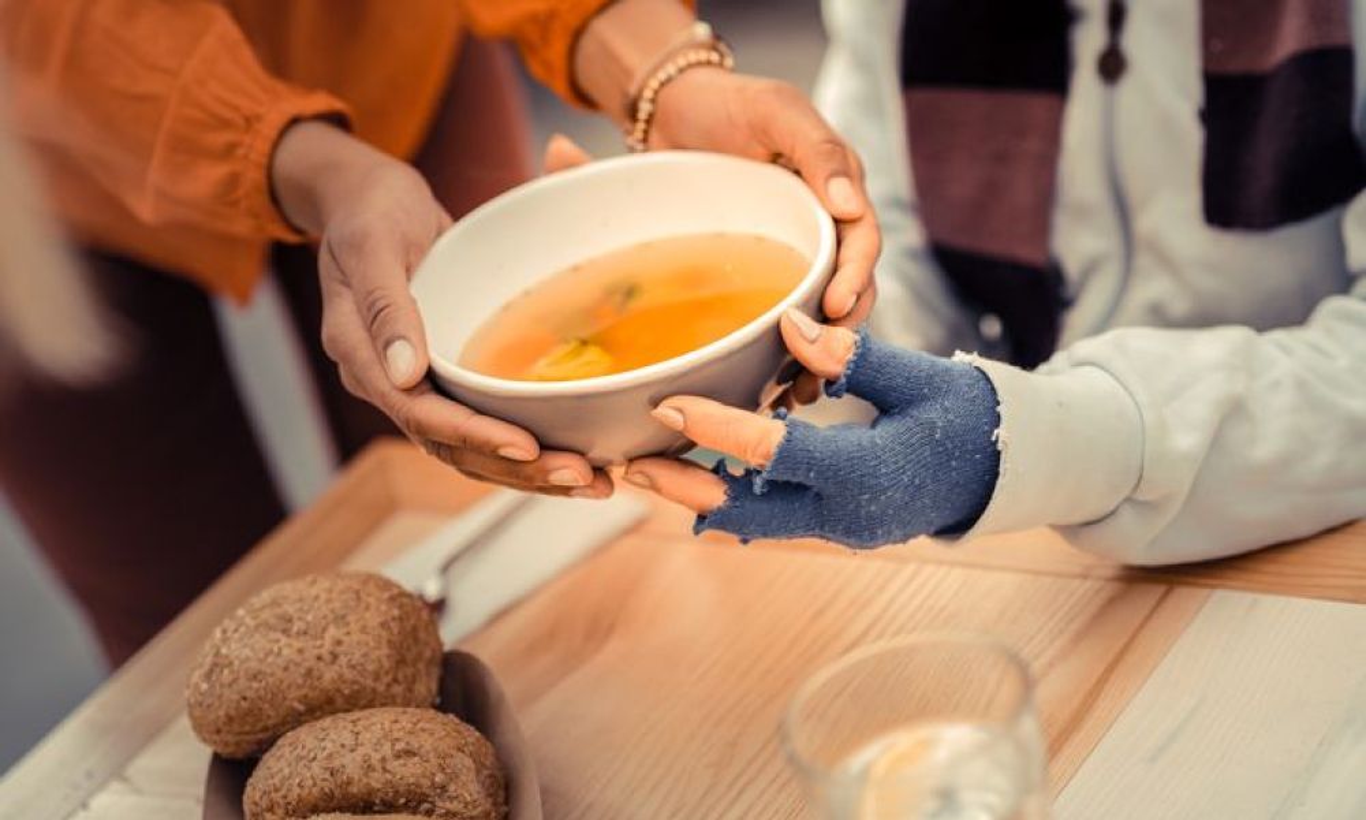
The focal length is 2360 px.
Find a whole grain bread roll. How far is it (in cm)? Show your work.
Location: (312, 660)
Opposite edges: (186, 701), (432, 619)
Span in pixels = √((432 - 186)² + (701 - 619)²) = 259 px
Physical span ≈ 9.0 cm
Distance = focal length × physical span / span in pixels = 2360 × 9.0 / 259 = 82.0 cm
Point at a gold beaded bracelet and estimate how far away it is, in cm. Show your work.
Location: (671, 71)
Opposite edges: (626, 145), (715, 34)
Span in pixels = √((715 - 626)² + (145 - 34)²) = 142 px
Physical span ≈ 6.0 cm
Distance = focal length × physical span / span in pixels = 2360 × 6.0 / 142 = 99.7 cm
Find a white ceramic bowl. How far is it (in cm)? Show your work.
Location: (597, 230)
Opposite edges: (429, 349), (831, 222)
Span in pixels = √((831 - 429)² + (349 - 222)²) = 422 px
Physical span ≈ 15.5 cm
Distance = focal length × physical span / span in pixels = 2360 × 15.5 / 422 = 86.7 cm
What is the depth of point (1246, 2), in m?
0.926
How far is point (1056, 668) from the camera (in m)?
0.816
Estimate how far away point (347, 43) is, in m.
1.190
